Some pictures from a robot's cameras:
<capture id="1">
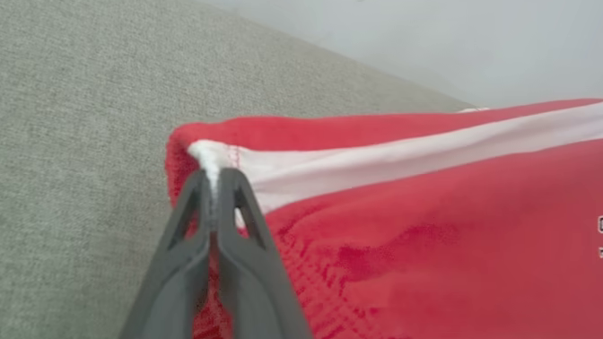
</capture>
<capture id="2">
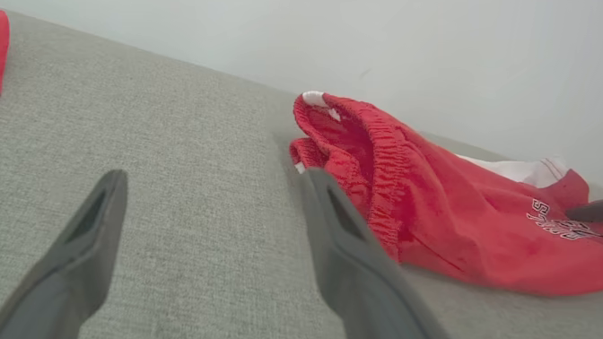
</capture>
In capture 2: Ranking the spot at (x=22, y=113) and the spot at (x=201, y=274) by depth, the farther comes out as the spot at (x=22, y=113).
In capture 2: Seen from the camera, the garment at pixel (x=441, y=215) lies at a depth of 11.2 inches.
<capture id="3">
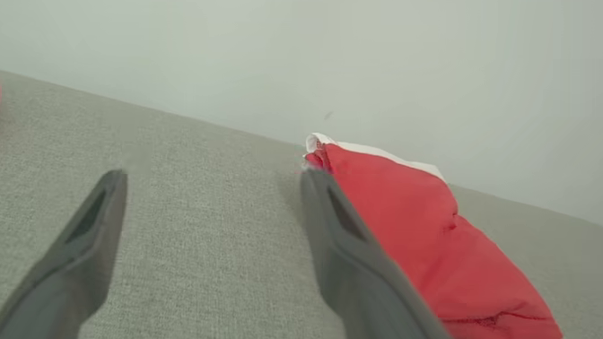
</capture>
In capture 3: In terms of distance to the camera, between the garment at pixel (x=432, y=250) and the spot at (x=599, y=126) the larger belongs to the spot at (x=599, y=126).
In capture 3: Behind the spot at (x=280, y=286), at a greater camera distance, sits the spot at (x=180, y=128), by 6.0 inches.
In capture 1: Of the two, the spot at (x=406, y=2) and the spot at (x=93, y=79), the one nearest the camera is the spot at (x=93, y=79).
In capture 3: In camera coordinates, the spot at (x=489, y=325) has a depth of 11.8 inches.
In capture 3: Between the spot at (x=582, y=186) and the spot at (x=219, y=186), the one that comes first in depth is the spot at (x=219, y=186).
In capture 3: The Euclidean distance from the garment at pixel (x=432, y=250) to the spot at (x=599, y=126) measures 25.2 inches.
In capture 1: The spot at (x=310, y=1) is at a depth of 18.6 inches.
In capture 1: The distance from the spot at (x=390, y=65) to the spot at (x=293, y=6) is 5.8 inches.
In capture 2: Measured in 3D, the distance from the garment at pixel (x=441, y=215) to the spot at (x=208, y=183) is 5.6 inches.
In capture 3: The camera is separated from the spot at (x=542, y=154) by 32.2 inches.
